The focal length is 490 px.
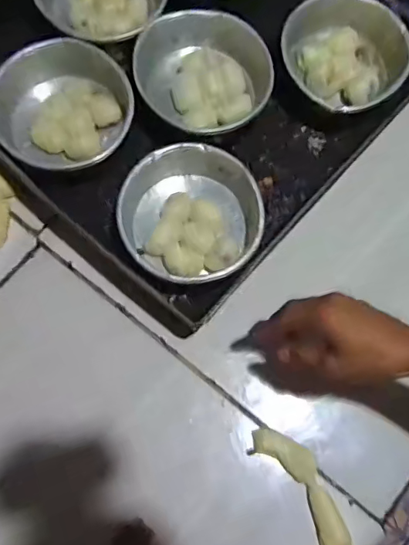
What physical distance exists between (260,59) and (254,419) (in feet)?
1.38

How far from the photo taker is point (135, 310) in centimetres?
55.6

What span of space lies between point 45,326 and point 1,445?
135 mm

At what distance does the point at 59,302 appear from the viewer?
558mm

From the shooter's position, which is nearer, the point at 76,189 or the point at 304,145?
the point at 76,189

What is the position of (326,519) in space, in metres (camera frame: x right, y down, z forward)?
(0.126, 0.256, 0.471)

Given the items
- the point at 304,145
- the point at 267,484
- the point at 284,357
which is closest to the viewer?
the point at 284,357

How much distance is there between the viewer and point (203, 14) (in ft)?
2.00

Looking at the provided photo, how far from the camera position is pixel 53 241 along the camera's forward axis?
0.57 metres

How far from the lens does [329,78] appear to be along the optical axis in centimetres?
63.1

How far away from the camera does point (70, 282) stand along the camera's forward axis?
0.56 m

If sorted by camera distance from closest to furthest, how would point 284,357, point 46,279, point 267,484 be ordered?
point 284,357 → point 267,484 → point 46,279

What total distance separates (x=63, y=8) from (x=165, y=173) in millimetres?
241

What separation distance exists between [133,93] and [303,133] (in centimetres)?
21.2

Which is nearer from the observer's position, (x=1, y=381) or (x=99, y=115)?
(x=1, y=381)

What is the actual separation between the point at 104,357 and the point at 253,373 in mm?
170

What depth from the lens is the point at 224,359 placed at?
0.53m

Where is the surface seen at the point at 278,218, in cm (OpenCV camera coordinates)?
(9.1, -6.3, 60.0)

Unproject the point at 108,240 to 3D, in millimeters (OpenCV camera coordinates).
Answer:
(-114, -35, 591)

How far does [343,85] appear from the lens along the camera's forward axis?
630 mm

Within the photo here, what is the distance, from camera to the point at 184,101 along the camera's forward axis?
605mm

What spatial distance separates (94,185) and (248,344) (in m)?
0.25

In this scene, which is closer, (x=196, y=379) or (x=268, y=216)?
(x=196, y=379)
